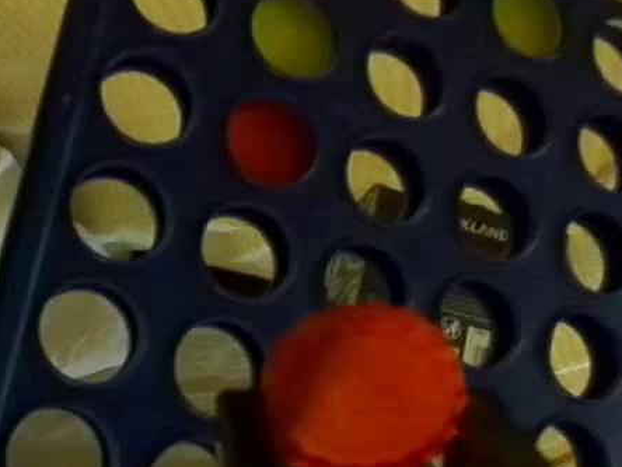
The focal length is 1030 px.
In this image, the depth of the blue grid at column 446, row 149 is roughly 0.275 m.
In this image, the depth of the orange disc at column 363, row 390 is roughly 0.160 m.
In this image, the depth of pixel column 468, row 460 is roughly 0.157 m.
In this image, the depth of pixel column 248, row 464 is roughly 0.135 m.
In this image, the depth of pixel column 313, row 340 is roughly 0.164 m.
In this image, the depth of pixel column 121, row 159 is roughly 0.239 m.
